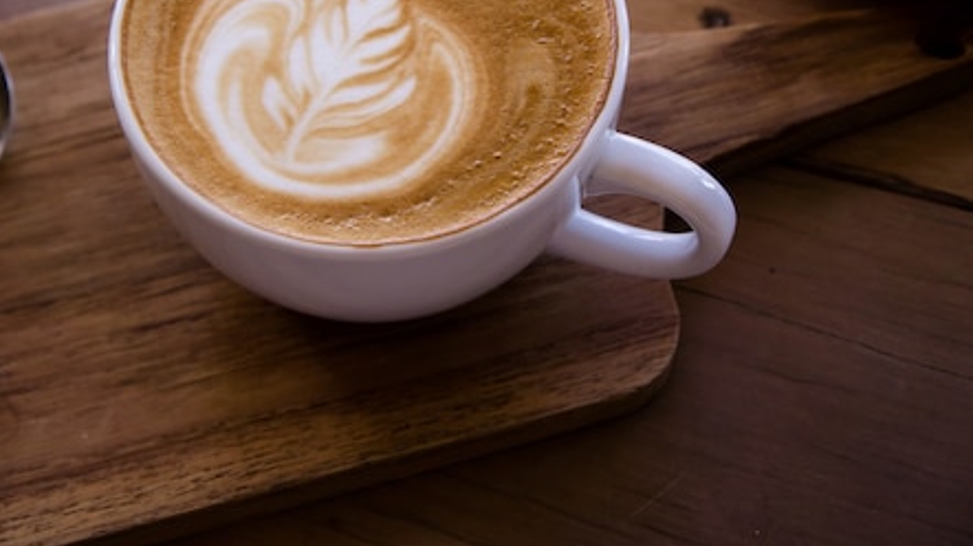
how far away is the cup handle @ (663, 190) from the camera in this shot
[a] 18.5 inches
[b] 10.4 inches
a
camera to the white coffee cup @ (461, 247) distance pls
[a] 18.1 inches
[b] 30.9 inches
a
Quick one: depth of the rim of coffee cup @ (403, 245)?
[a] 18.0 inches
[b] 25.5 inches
a
